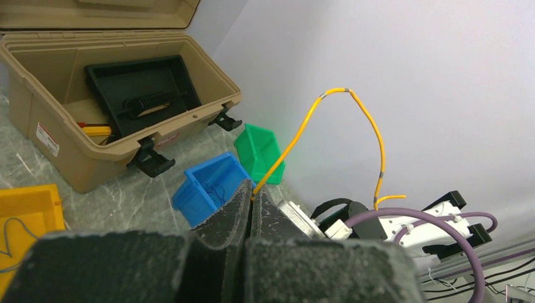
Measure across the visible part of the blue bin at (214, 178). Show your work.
Physical size ≈ 18.0 cm
Edge pixels: (177, 209), (237, 160)
Size in pixels = √((237 − 177)² + (209 − 160)²) = 77 px
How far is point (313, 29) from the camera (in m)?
0.789
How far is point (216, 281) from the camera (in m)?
0.053
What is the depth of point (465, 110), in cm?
66.8
